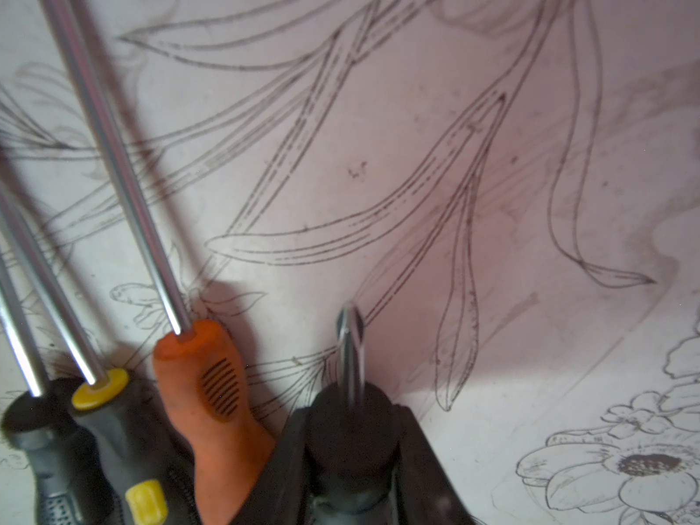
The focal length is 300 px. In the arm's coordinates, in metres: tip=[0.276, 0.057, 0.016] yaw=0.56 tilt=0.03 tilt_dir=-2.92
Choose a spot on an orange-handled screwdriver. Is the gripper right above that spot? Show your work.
Orange-handled screwdriver: pixel (207, 391)
Where the gripper would land: (354, 394)
Error right in the picture ≈ -0.040 m
Error up in the picture ≈ 0.021 m
Picture right, in the arm's axes = (cos(yaw), sin(yaw)) = (cos(0.56), sin(0.56)) = (0.847, 0.531)
Picture up, in the arm's axes = (-sin(yaw), cos(yaw)) = (-0.531, 0.847)
Move = error right × picture right + error up × picture up = -0.040 × (0.847, 0.531) + 0.021 × (-0.531, 0.847) = (-0.045, -0.003) m
Goal = tip + move = (0.276, 0.057) + (-0.045, -0.003) = (0.231, 0.054) m
Distance to move = √((-0.045)² + (-0.003)²) = 0.045 m
Lined up (within 0.02 m)? 0.045 ≥ 0.02, so no
